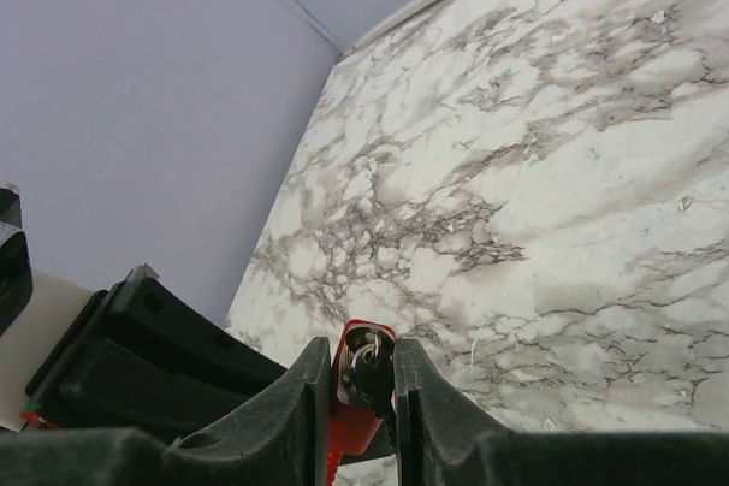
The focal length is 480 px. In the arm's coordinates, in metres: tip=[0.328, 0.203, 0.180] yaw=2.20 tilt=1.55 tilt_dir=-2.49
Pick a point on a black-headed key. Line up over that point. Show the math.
Black-headed key: pixel (375, 380)
Where the gripper would land: (386, 355)
Error right in the picture ≈ -0.005 m
Error up in the picture ≈ -0.007 m
Picture right, in the arm's axes = (cos(yaw), sin(yaw)) = (cos(2.20), sin(2.20)) = (-0.589, 0.808)
Picture up, in the arm's axes = (-sin(yaw), cos(yaw)) = (-0.808, -0.589)
Move = error right * picture right + error up * picture up = -0.005 * (-0.589, 0.808) + (-0.007) * (-0.808, -0.589) = (0.009, 0.000) m
Target = tip + move = (0.328, 0.203) + (0.009, 0.000) = (0.337, 0.203) m
Length of the move = sqrt(0.009^2 + 0.000^2) = 0.009 m
Already lined up (within 0.02 m)? 0.009 < 0.02, so yes
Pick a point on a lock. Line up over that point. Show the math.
Lock: pixel (349, 425)
Where the gripper would land: (386, 355)
Error right in the picture ≈ -0.017 m
Error up in the picture ≈ -0.018 m
Picture right, in the arm's axes = (cos(yaw), sin(yaw)) = (cos(2.20), sin(2.20)) = (-0.589, 0.808)
Picture up, in the arm's axes = (-sin(yaw), cos(yaw)) = (-0.808, -0.589)
Move = error right * picture right + error up * picture up = -0.017 * (-0.589, 0.808) + (-0.018) * (-0.808, -0.589) = (0.025, -0.003) m
Target = tip + move = (0.328, 0.203) + (0.025, -0.003) = (0.353, 0.200) m
Length of the move = sqrt(0.025^2 + (-0.003)^2) = 0.025 m
Already lined up (within 0.02 m)? 0.025 >= 0.02, so no
